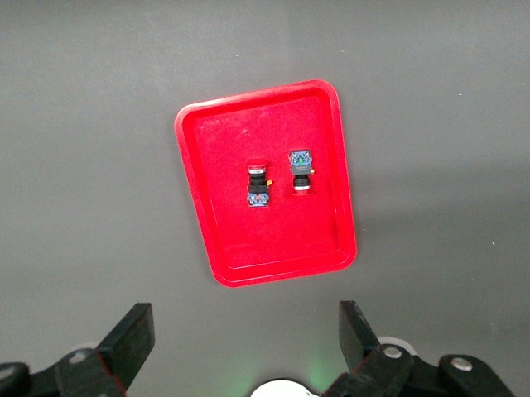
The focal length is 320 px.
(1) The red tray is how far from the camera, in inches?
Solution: about 23.5 inches
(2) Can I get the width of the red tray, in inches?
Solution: about 10.4 inches
